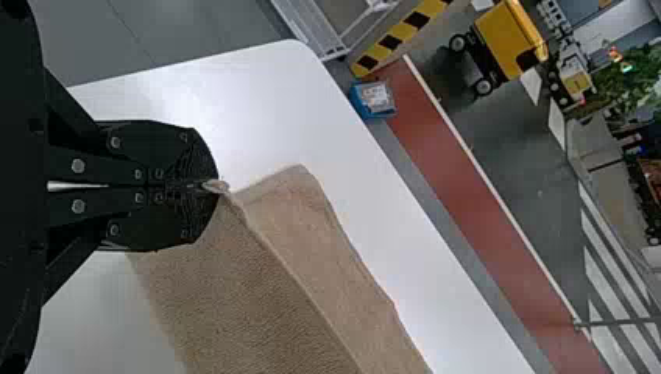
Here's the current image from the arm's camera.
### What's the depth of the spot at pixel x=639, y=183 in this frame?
8527 millimetres

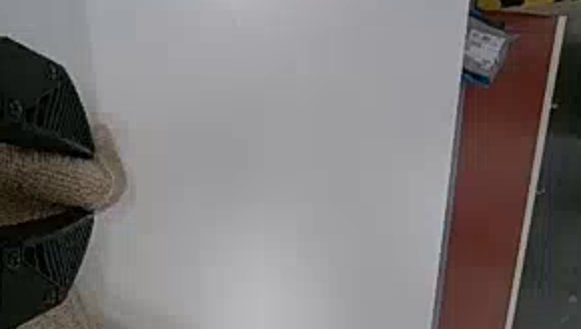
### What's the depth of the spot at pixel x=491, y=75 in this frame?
1843 millimetres

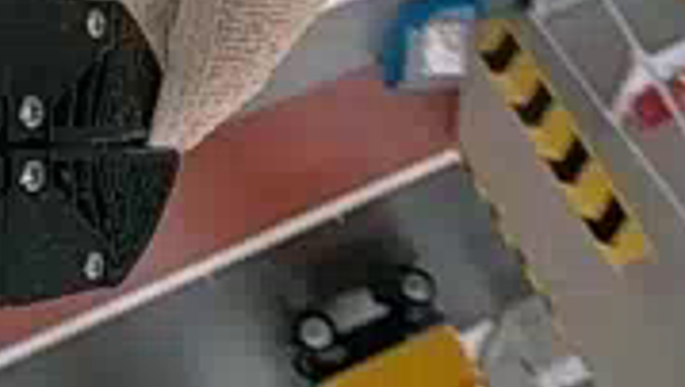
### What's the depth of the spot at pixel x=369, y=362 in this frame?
4034 millimetres

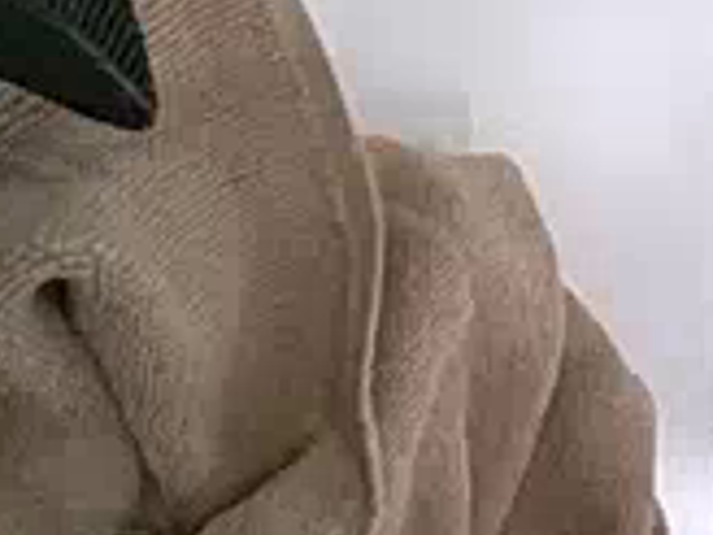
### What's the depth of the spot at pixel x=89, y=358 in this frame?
206 millimetres

